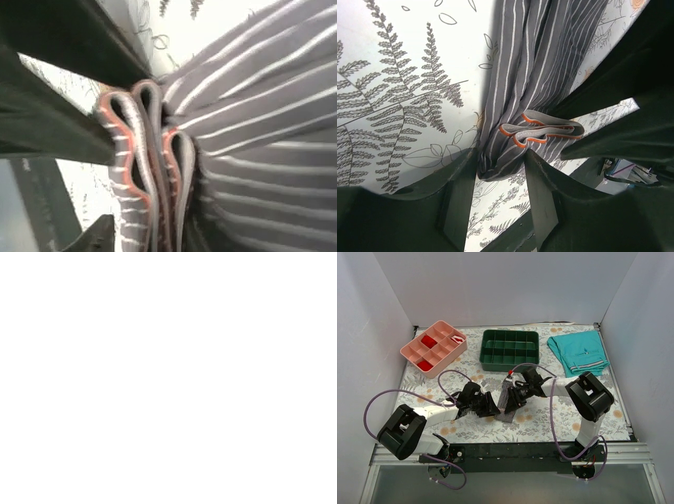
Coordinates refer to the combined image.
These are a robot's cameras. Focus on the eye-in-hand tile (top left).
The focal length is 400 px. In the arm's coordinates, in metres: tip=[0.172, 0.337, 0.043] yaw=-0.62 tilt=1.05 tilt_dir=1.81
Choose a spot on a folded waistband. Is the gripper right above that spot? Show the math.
Folded waistband: at (153, 218)
Spot straight below the gripper: (149, 223)
Error right in the image ≈ 0.007 m
Error up in the image ≈ 0.004 m
Image right, in the arm's axes = (cos(yaw), sin(yaw)) = (cos(-0.62), sin(-0.62)) = (0.814, -0.581)
Image up, in the arm's axes = (-sin(yaw), cos(yaw)) = (0.581, 0.814)
Move = error right * image right + error up * image up = 0.007 * (0.814, -0.581) + 0.004 * (0.581, 0.814) = (0.008, -0.001) m
Target = tip + move = (0.172, 0.337) + (0.008, -0.001) = (0.180, 0.336) m
Distance to move = sqrt(0.008^2 + (-0.001)^2) = 0.008 m
Lined up (within 0.02 m)? 0.008 < 0.02, so yes
